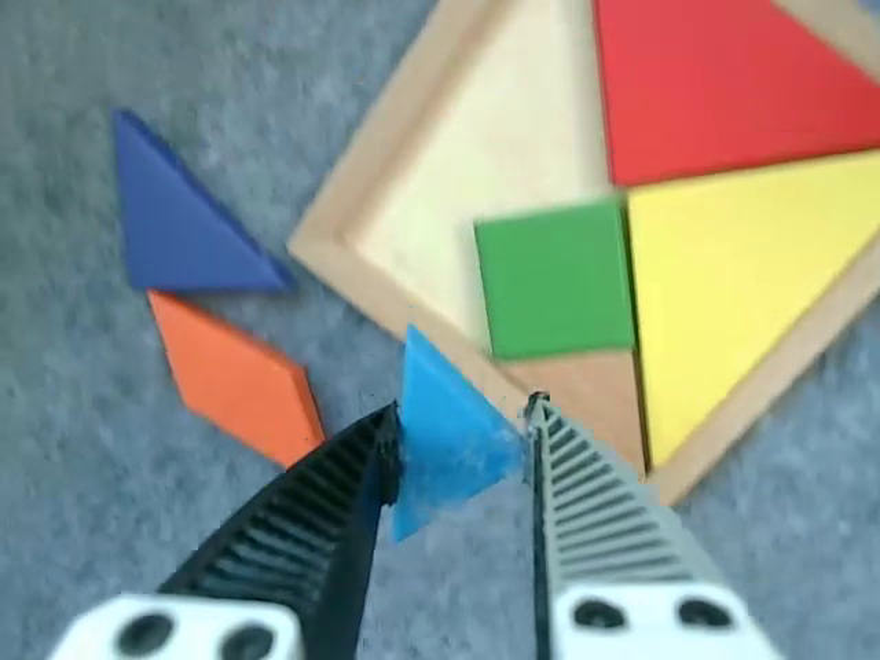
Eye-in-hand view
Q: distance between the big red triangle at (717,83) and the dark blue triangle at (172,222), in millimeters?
140 millimeters or so.
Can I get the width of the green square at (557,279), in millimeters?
I'd put it at 36 millimeters.
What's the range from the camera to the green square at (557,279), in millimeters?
Looks like 153 millimeters.
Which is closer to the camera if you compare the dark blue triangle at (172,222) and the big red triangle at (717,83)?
The big red triangle is in front.
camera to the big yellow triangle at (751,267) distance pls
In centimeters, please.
I'd say 14.5 centimeters.
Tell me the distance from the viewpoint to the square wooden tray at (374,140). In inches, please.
Close to 6.2 inches.
